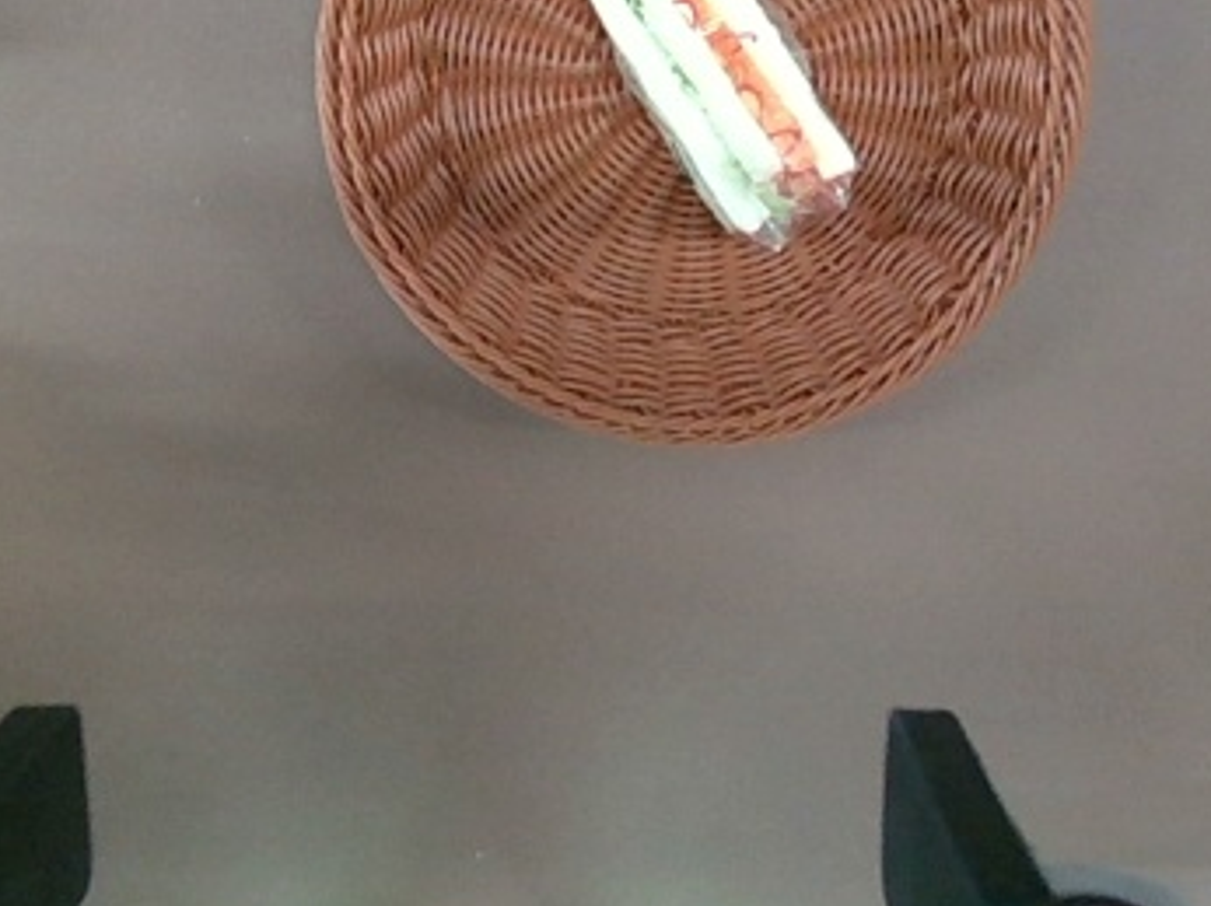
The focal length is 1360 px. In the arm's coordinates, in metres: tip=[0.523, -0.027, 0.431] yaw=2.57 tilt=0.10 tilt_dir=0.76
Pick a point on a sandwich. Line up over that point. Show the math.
Sandwich: pixel (712, 64)
Where the gripper would land: (585, 159)
Gap right in the picture ≈ 0.047 m
Gap up in the picture ≈ 0.047 m
Picture right, in the arm's axes = (cos(yaw), sin(yaw)) = (cos(2.57), sin(2.57)) = (-0.841, 0.541)
Picture up, in the arm's axes = (-sin(yaw), cos(yaw)) = (-0.541, -0.841)
Move = gap right · picture right + gap up · picture up = 0.047 · (-0.841, 0.541) + 0.047 · (-0.541, -0.841) = (-0.065, -0.014) m
Target = tip + move = (0.523, -0.027) + (-0.065, -0.014) = (0.458, -0.041) m
Length of the move = √((-0.065)² + (-0.014)²) = 0.066 m
Lined up already (within 0.02 m)? 0.066 ≥ 0.02, so no
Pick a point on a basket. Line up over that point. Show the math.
Basket: pixel (484, 260)
Where the gripper would land: (585, 159)
Gap right in the picture ≈ -0.042 m
Gap up in the picture ≈ -0.041 m
Picture right, in the arm's axes = (cos(yaw), sin(yaw)) = (cos(2.57), sin(2.57)) = (-0.841, 0.541)
Picture up, in the arm's axes = (-sin(yaw), cos(yaw)) = (-0.541, -0.841)
Move = gap right · picture right + gap up · picture up = -0.042 · (-0.841, 0.541) + (-0.041) · (-0.541, -0.841) = (0.058, 0.012) m
Target = tip + move = (0.523, -0.027) + (0.058, 0.012) = (0.581, -0.015) m
Length of the move = √(0.058² + 0.012²) = 0.059 m
Lined up already (within 0.02 m)? 0.059 ≥ 0.02, so no
